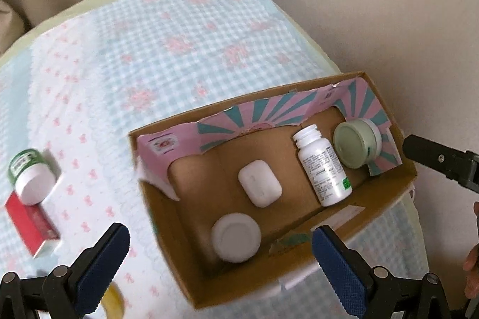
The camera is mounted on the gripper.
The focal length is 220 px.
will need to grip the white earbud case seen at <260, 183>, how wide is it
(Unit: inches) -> around 1.7 inches
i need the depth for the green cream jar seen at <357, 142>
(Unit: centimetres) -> around 25.4 centimetres
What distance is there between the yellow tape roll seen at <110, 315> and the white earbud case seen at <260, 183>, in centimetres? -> around 26.2 centimetres
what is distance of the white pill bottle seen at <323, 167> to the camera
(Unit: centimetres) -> around 25.5 centimetres
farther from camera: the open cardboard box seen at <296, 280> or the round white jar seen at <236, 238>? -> the round white jar
